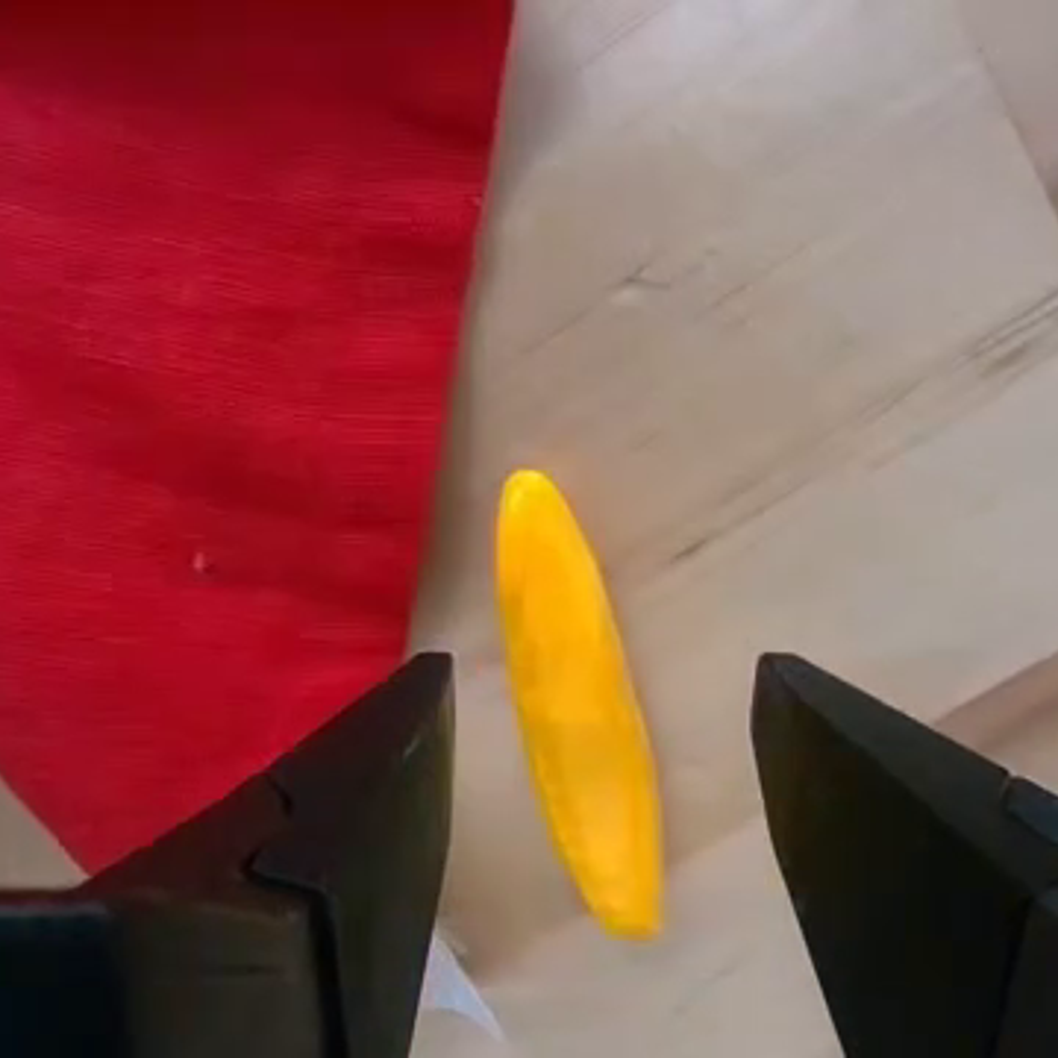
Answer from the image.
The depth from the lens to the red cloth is 0.10m.
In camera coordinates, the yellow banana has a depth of 0.12m.
